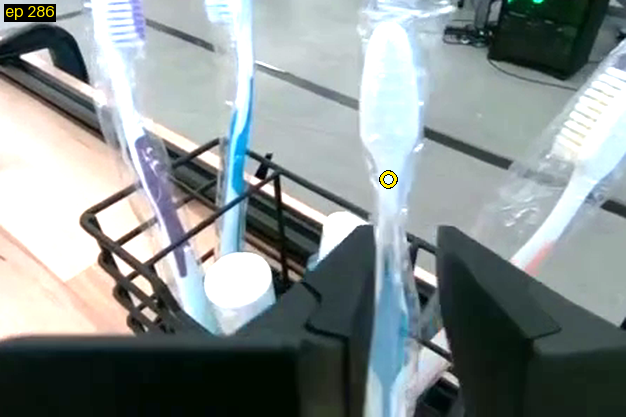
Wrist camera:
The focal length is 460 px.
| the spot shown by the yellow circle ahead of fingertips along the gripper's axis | 1 cm |
